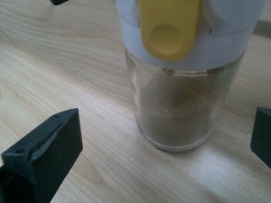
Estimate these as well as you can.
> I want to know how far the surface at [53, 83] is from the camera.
In this image, the depth of the surface at [53, 83] is roughly 20.0 cm.
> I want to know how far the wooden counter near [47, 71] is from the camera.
In this image, the depth of the wooden counter near [47, 71] is roughly 21.3 cm.
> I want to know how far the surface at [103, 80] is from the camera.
In this image, the depth of the surface at [103, 80] is roughly 19.7 cm.
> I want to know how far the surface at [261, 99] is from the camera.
In this image, the depth of the surface at [261, 99] is roughly 16.3 cm.
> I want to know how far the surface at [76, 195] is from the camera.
In this image, the depth of the surface at [76, 195] is roughly 12.5 cm.
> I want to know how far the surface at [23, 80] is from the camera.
In this image, the depth of the surface at [23, 80] is roughly 20.7 cm.
